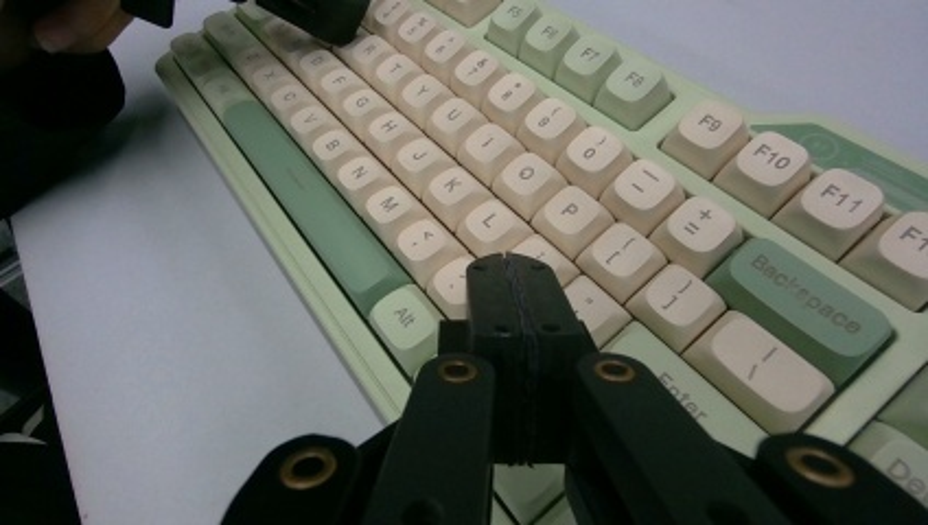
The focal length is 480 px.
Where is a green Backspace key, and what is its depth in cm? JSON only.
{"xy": [804, 300], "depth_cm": 11.0}
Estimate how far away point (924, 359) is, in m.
0.106
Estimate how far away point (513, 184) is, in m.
0.146
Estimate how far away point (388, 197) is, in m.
0.154
